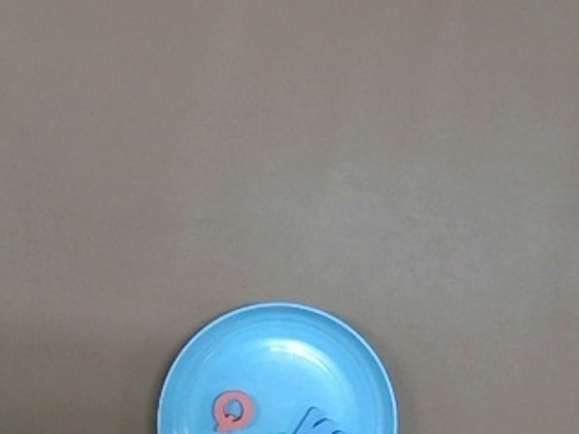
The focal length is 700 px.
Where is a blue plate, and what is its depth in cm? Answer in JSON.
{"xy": [277, 404], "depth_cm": 59.2}
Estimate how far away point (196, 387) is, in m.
0.589
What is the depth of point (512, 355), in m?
0.607
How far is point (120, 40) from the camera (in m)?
0.618
